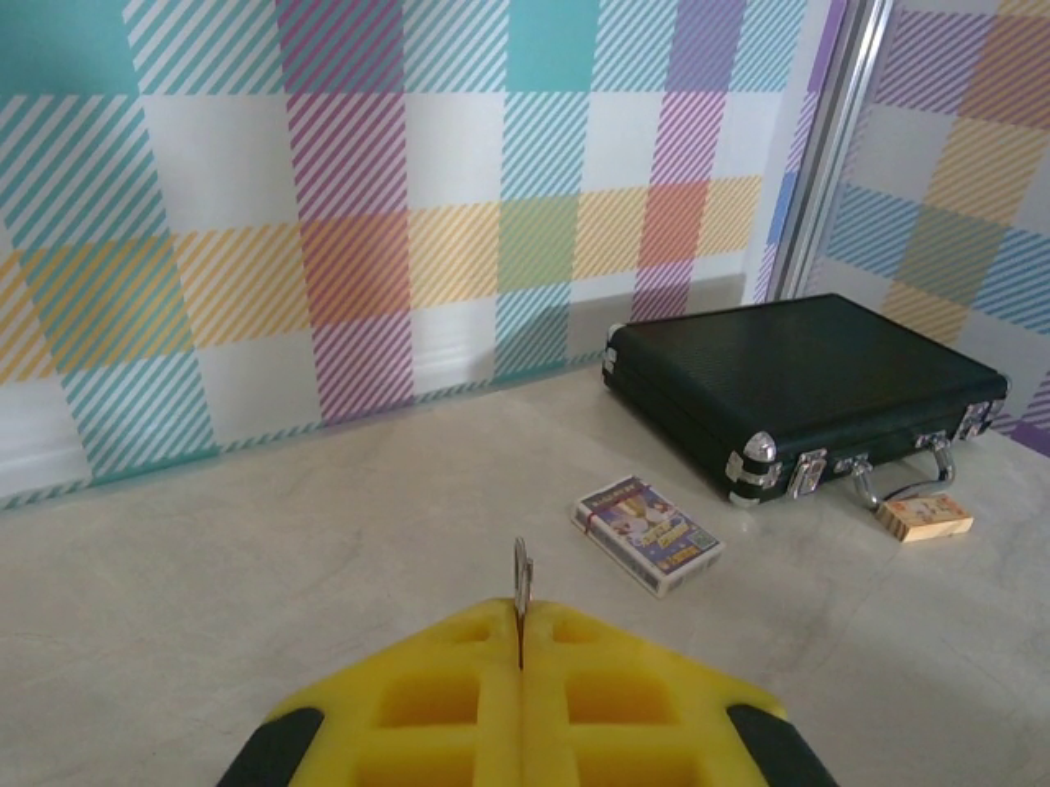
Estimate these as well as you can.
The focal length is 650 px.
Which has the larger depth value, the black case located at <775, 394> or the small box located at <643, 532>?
The black case.
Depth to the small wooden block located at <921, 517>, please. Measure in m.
~0.465 m.
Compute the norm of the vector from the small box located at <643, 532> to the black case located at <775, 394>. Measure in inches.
~6.4 in.
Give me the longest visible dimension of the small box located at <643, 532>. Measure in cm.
~8.6 cm.
